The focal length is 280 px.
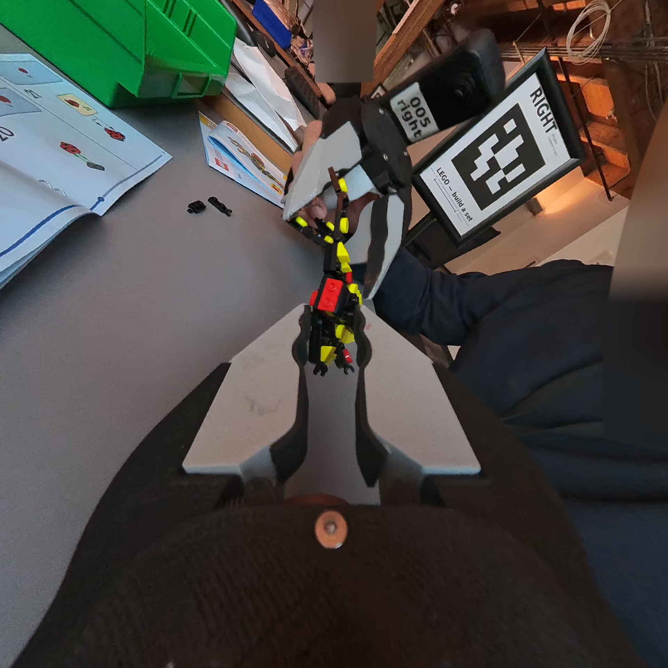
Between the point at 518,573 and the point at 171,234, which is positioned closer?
the point at 518,573

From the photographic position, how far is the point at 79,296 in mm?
137

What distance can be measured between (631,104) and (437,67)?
5009 millimetres

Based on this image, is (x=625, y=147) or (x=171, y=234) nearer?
(x=171, y=234)

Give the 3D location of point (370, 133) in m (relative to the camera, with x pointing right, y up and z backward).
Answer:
(0.028, 0.155, -0.217)

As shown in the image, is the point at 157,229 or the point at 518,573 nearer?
the point at 518,573

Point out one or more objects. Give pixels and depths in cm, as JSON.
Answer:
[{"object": "green bin", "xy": [126, 47], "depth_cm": 20.7}, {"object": "open instruction booklet", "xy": [65, 144], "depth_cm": 17.8}, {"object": "framed sign", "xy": [502, 151], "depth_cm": 63.0}, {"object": "lego model", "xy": [334, 307], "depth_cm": 13.2}]

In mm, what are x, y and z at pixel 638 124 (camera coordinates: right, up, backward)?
(3517, 2414, -3233)

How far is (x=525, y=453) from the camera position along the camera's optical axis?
6.6 cm

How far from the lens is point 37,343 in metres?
0.115

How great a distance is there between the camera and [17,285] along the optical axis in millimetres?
122

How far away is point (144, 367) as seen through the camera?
13.9cm

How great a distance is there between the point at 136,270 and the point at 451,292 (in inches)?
16.36

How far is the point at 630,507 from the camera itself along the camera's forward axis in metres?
0.204

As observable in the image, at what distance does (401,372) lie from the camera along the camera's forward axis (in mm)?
90

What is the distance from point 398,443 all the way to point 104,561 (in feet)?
0.199

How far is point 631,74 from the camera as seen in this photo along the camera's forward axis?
2968 mm

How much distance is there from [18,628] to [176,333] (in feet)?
0.385
